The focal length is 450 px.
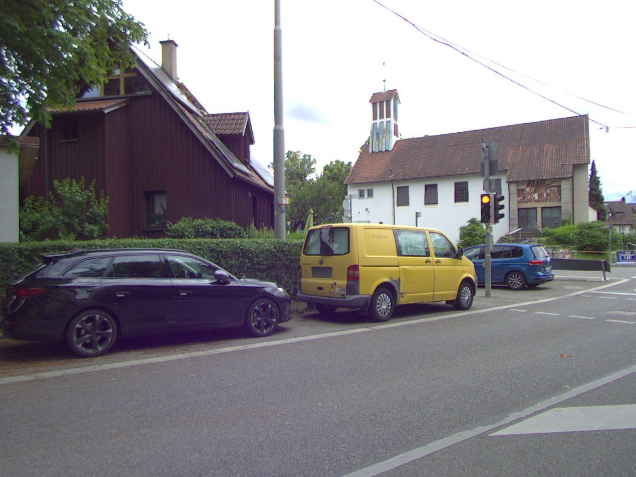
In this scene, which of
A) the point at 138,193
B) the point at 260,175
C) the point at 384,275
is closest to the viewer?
the point at 384,275

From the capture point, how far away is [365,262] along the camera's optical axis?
356 inches

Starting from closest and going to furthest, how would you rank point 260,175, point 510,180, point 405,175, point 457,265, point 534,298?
point 457,265
point 534,298
point 260,175
point 510,180
point 405,175

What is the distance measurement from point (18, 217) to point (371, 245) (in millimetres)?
11328

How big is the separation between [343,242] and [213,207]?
798 cm

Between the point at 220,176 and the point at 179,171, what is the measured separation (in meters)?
1.57

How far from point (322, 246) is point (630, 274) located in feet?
53.5

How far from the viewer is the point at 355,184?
5661 centimetres

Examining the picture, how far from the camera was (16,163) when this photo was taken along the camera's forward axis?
1322cm

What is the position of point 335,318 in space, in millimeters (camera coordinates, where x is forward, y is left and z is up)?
(9133, -352, -1546)

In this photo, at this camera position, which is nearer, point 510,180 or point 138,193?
point 138,193

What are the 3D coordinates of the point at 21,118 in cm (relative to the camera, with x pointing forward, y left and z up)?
(837, 570, 221)

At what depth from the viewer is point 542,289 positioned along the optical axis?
15368 mm

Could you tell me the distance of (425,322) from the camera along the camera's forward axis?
881cm

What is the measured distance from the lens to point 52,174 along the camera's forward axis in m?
15.2

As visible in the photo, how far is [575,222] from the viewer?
37.2 m

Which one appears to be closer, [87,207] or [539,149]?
[87,207]

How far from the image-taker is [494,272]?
55.7ft

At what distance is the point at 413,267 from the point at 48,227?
1125cm

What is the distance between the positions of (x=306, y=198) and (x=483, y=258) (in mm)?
8912

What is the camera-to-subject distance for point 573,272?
70.5ft

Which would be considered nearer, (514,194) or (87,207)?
(87,207)

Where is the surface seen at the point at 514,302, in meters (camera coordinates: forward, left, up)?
(11.93, -4.97, -1.57)
